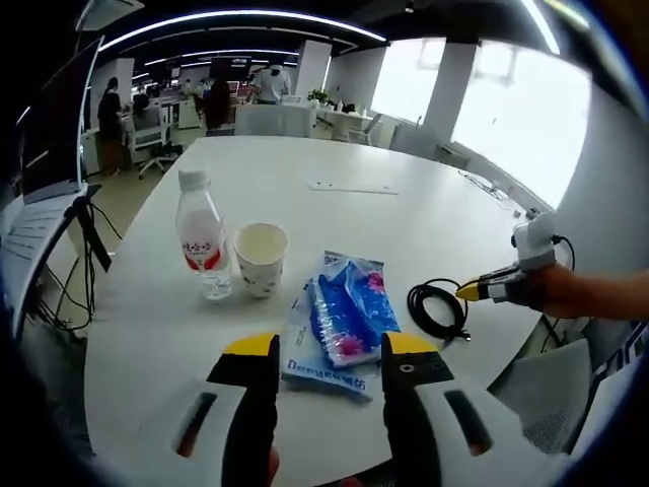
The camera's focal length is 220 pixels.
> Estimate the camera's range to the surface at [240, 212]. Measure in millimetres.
414 millimetres
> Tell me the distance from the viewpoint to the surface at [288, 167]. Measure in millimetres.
649 millimetres
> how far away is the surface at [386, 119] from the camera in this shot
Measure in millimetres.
3512 millimetres
